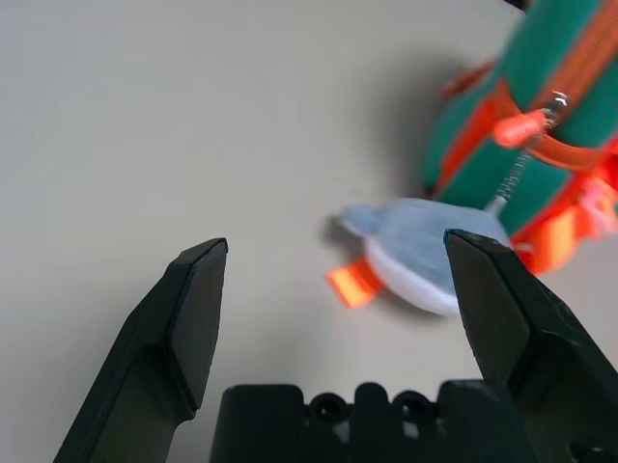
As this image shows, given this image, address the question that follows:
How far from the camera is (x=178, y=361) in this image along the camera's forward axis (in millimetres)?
81

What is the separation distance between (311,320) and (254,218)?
0.072 m

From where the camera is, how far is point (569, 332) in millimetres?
74

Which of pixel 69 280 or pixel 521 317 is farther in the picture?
pixel 69 280

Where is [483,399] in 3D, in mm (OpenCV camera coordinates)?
(30, 28, 66)

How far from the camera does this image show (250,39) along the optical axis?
13.39 inches

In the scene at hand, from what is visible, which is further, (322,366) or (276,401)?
(322,366)

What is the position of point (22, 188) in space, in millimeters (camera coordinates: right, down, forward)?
(-150, -25, 197)

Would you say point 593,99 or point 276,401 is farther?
point 593,99

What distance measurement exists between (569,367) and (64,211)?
0.725 ft

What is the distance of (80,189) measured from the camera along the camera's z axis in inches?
8.17

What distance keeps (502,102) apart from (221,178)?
172 millimetres

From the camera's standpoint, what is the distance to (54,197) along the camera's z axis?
0.200 m

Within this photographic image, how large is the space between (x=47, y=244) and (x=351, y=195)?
0.613 ft

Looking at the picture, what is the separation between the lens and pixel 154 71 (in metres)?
0.276

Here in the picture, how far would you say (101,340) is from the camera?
172 millimetres

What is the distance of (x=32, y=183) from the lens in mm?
200

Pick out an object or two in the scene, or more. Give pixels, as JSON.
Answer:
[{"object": "thin chain", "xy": [510, 183]}]
